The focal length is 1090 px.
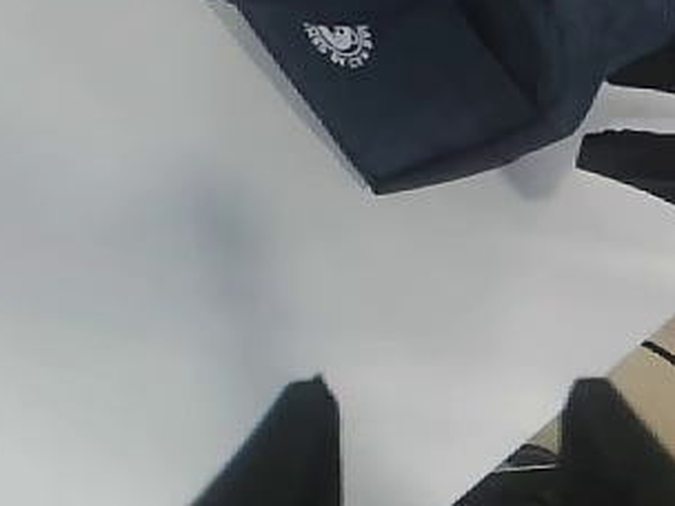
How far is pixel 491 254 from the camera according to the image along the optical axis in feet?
1.547

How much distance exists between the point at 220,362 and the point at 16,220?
9.2cm

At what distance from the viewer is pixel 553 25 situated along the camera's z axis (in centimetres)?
29.2

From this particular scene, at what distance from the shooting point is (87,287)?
1.378 feet

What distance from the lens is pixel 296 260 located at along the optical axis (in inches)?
17.52

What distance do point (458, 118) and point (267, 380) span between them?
0.138m

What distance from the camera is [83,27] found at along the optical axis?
42.9 cm

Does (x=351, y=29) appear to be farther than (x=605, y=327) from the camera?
No

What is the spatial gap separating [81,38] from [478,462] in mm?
235

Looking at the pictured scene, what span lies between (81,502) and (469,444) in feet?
0.507

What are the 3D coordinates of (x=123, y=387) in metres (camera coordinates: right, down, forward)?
(-0.079, 0.049, 0.421)

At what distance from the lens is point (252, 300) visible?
438 mm

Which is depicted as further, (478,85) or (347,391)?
(347,391)

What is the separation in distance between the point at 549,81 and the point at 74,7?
0.206 metres

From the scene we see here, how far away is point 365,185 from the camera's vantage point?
45.5 centimetres

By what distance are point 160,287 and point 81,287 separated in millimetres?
29

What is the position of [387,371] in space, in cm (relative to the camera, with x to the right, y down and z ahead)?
(2.1, 4.9, 45.2)

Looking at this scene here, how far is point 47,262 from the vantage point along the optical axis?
417 mm

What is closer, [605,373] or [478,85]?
[478,85]

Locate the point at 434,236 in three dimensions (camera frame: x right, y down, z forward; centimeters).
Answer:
(4.1, -0.7, 46.4)

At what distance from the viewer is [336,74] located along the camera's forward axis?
39.2 cm
